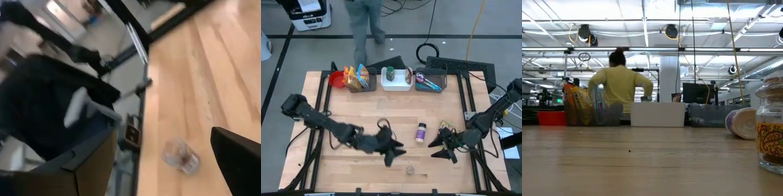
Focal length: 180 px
If I want the fingers aimed exactly at the packet at <181, 158>, how do I shift them without going forward in inches? Answer in a sentence.

Centering the claw on the packet at <181, 158> means moving it 1.7 inches right and 4.7 inches down.

How much reach is still needed along the approach axis to get level with the packet at <181, 158> in inches? Answer in a sentence.

The packet at <181, 158> lies ahead of the gripper tips, along the gripper axis, by 5.4 inches.

